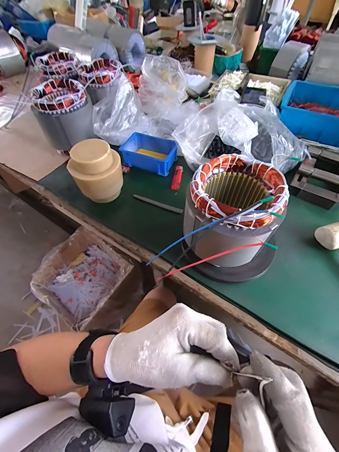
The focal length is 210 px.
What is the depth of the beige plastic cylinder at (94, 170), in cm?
49.9
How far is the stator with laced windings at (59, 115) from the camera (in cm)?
61.6
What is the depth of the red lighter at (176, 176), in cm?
56.9
